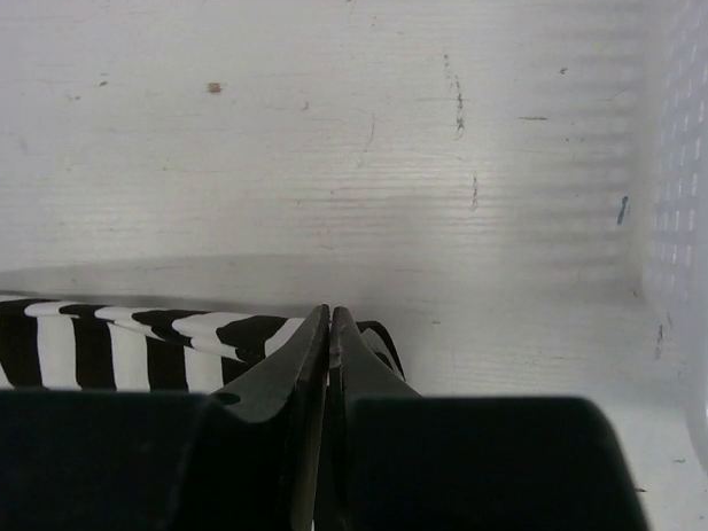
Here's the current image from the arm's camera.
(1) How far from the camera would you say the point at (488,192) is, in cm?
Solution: 19.9
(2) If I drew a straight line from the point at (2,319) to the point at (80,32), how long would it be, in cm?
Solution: 14.8
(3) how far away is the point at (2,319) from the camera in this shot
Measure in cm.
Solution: 22.6
